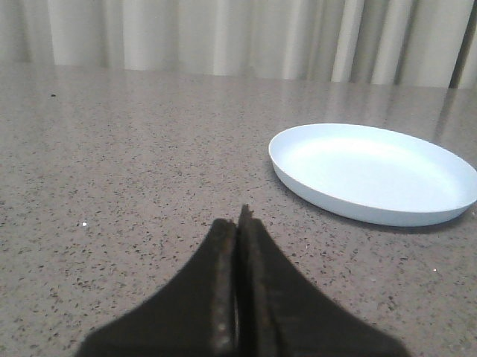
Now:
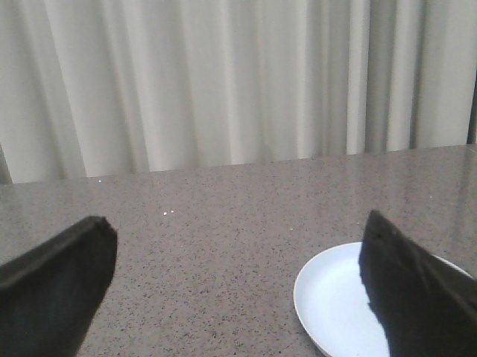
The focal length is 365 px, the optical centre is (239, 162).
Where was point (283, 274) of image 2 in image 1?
[258, 144]
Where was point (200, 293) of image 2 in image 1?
[168, 147]
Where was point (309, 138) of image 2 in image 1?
[296, 58]
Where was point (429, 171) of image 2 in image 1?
[412, 99]
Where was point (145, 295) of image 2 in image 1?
[108, 142]
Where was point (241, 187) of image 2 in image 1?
[220, 89]
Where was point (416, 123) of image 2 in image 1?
[403, 61]
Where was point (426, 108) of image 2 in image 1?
[416, 46]
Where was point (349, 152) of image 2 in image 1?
[333, 80]
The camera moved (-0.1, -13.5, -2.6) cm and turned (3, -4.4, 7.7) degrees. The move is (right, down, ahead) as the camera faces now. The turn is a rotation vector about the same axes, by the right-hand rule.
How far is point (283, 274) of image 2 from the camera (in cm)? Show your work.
Match in image 1: (258, 144)
Lens distortion: small
With the camera's turn undone = (258, 144) rotated by (-3, 4.4, -7.7) degrees = (285, 159)
Disparity in y = 159 - 274 = -115 px
Pixels from centre = 159 - 162 = -3 px
Depth = (focal length * move down - pixels from centre * move ahead) / disparity = (365 * (-13.5) - (-3) * (-2.6)) / (-115) = (-4927.5 - 7.8) / (-115) = -4935.3 / (-115) = 42.9 cm
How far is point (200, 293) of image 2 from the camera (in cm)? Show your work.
Match in image 1: (168, 147)
Lens distortion: small
With the camera's turn undone = (168, 147) rotated by (-3, 4.4, -7.7) degrees = (197, 174)
Disparity in y = 174 - 293 = -119 px
Pixels from centre = 174 - 162 = 12 px
Depth = (focal length * move down - pixels from centre * move ahead) / disparity = (365 * (-13.5) - 12 * (-2.6)) / (-119) = (-4927.5 - (-31.2)) / (-119) = -4896.3 / (-119) = 41.1 cm
